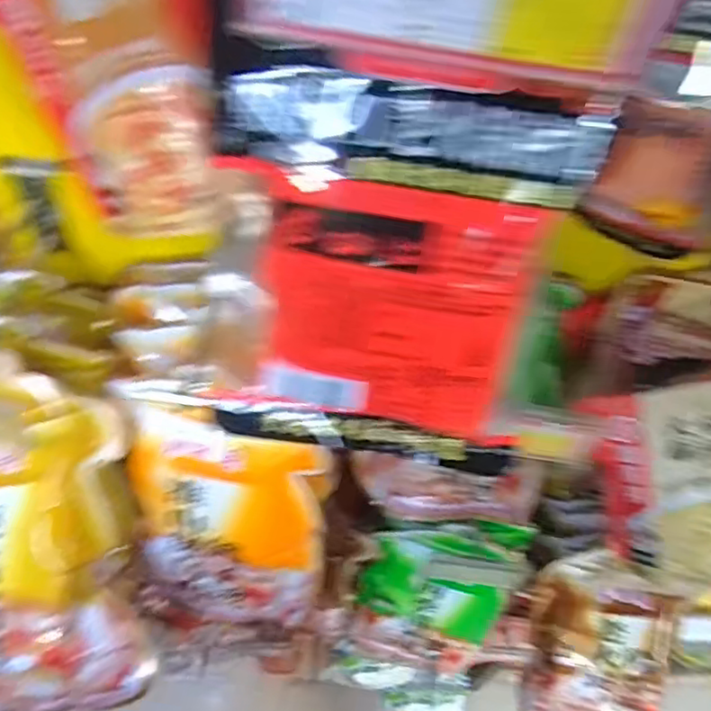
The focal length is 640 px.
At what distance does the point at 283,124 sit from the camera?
207 mm

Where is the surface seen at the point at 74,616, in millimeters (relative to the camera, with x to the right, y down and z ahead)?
(-154, 143, 348)

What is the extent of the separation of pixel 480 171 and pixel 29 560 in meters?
0.307

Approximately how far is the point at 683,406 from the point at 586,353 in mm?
83

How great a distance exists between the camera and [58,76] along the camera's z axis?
0.301 m

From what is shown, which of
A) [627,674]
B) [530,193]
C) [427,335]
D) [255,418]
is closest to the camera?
[530,193]

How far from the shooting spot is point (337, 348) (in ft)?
0.783

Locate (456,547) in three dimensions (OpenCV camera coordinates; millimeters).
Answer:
(86, 164, 542)

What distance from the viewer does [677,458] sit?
415mm

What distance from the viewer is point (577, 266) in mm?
443

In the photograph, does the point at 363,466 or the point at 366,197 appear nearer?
the point at 366,197

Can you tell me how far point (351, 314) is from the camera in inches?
8.98

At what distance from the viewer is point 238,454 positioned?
0.380 m

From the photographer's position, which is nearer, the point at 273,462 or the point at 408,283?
the point at 408,283

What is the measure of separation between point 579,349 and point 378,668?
619 millimetres

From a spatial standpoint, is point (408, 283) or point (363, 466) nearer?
point (408, 283)

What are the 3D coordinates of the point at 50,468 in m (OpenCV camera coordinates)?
(-0.166, 0.062, 0.347)

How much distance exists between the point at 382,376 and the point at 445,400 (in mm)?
27

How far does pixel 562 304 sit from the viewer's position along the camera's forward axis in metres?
0.454

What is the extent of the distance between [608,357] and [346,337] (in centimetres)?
29.5

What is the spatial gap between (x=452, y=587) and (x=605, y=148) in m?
0.468

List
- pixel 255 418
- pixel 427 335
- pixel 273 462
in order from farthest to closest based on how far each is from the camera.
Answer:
pixel 273 462 → pixel 255 418 → pixel 427 335

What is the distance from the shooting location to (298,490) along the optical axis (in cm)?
39.7
